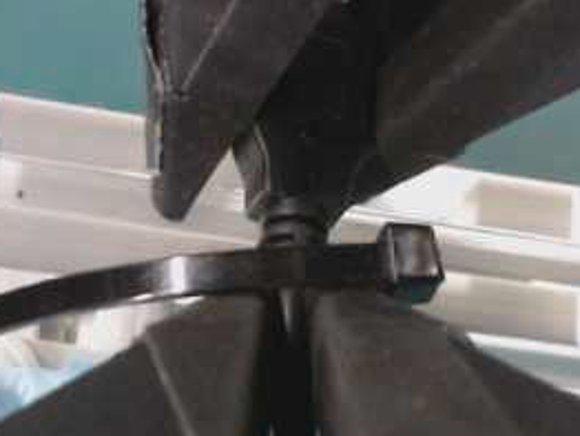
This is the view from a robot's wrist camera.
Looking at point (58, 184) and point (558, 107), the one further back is point (558, 107).
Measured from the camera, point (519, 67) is 0.127 metres away.
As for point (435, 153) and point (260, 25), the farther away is point (435, 153).
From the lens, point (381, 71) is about 0.147 metres away.
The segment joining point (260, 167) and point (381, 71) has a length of 0.016 metres.
